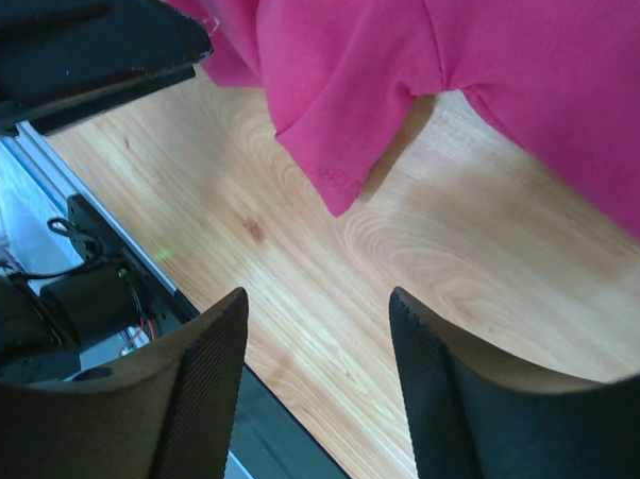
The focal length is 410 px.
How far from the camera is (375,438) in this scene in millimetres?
246

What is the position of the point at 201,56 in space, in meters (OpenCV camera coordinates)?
(-0.046, -0.071, 0.159)

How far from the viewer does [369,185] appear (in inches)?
7.21

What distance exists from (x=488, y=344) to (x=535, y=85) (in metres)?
0.087

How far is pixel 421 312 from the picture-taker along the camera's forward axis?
0.117 meters

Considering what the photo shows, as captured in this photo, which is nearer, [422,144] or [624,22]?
[624,22]

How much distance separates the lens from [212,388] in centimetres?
10.2

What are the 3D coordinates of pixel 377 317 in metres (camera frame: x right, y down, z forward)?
(0.029, 0.039, 0.209)

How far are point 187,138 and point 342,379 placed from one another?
175mm

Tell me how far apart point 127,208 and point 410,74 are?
0.903 feet

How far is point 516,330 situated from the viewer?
6.46 inches

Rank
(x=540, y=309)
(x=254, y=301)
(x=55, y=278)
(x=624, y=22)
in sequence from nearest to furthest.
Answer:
1. (x=624, y=22)
2. (x=540, y=309)
3. (x=254, y=301)
4. (x=55, y=278)

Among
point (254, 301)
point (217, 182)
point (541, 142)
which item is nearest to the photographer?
point (541, 142)

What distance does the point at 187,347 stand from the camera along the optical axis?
91 mm

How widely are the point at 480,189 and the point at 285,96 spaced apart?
8.5 centimetres

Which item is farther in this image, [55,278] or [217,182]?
[55,278]

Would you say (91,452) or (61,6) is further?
(61,6)

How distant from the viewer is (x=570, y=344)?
0.500 feet

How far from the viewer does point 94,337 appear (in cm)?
31.9

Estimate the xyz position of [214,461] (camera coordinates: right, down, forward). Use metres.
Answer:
(-0.027, 0.057, 0.105)

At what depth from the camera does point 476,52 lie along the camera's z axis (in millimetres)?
137

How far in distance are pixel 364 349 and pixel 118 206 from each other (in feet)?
0.817

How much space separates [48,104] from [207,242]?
0.508ft
